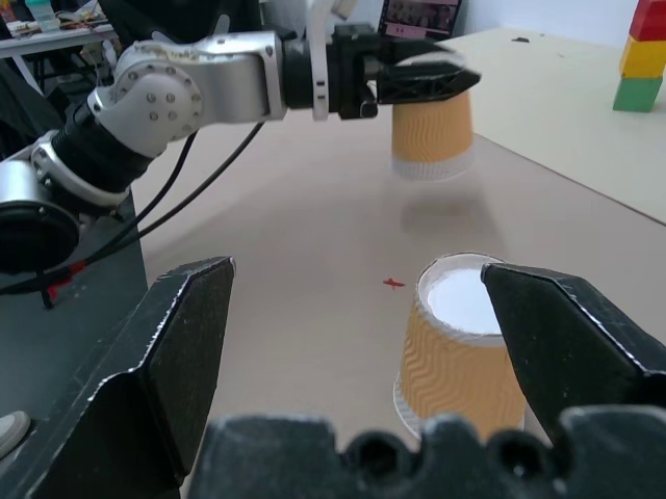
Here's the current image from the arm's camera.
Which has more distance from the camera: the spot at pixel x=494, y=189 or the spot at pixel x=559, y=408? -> The spot at pixel x=494, y=189
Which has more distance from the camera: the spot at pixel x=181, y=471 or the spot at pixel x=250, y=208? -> The spot at pixel x=250, y=208
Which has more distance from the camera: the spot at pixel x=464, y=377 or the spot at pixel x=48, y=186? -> The spot at pixel x=48, y=186
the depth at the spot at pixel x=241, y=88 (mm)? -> 288 mm
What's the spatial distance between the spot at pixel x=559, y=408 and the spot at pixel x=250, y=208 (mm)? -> 356 mm
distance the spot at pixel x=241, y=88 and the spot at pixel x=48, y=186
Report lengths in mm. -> 155 mm
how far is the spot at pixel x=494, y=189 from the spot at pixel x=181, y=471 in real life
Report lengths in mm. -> 387 mm
